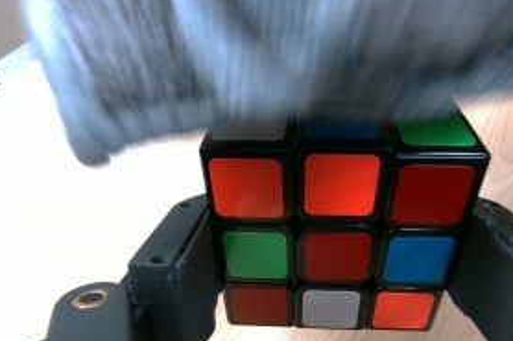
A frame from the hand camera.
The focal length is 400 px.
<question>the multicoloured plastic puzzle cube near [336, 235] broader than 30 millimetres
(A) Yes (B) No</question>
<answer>(A)</answer>
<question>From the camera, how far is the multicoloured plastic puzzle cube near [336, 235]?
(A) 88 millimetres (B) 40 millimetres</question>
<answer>(A)</answer>
